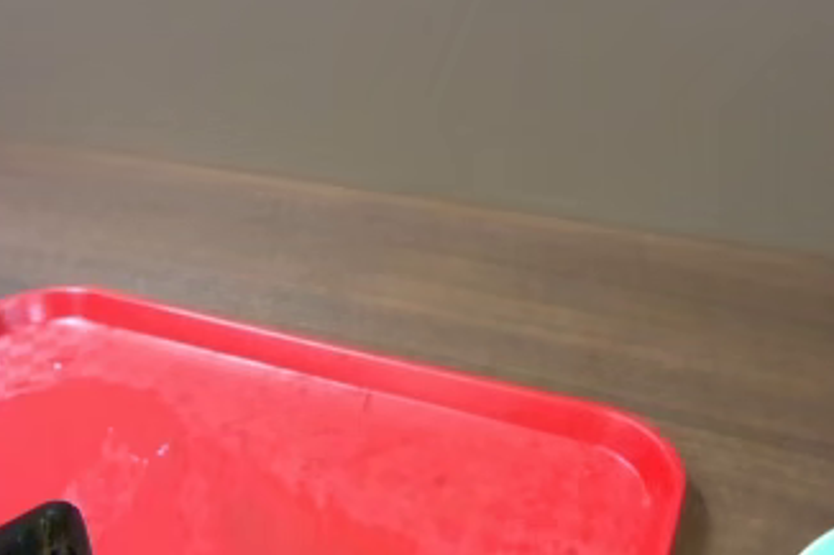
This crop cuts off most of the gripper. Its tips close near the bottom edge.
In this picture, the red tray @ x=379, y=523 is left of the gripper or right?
left
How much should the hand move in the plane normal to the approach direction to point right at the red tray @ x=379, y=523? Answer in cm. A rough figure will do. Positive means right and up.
[-5, -18]
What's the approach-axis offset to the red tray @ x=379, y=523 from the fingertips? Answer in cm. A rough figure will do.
20
